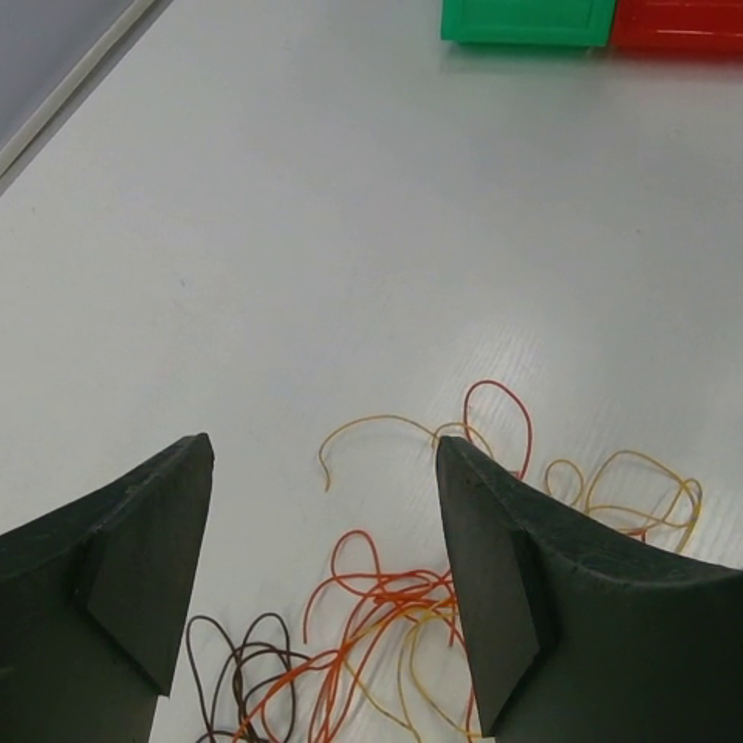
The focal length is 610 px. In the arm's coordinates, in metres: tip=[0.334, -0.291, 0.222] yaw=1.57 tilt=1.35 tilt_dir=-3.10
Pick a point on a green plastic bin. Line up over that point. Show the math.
Green plastic bin: at (471, 22)
Spot straight below the gripper: (396, 573)
Error right in the picture ≈ 0.076 m
Error up in the picture ≈ 0.381 m
Picture right, in the arm's axes = (cos(yaw), sin(yaw)) = (cos(1.57), sin(1.57)) = (0.001, 1.000)
Picture up, in the arm's axes = (-sin(yaw), cos(yaw)) = (-1.000, 0.001)
Move = error right × picture right + error up × picture up = 0.076 × (0.001, 1.000) + 0.381 × (-1.000, 0.001) = (-0.381, 0.076) m
Target = tip + move = (0.334, -0.291) + (-0.381, 0.076) = (-0.047, -0.215) m
Distance to move = √((-0.381)² + 0.076²) = 0.389 m
Lined up before the move (within 0.02 m)? 0.389 ≥ 0.02, so no
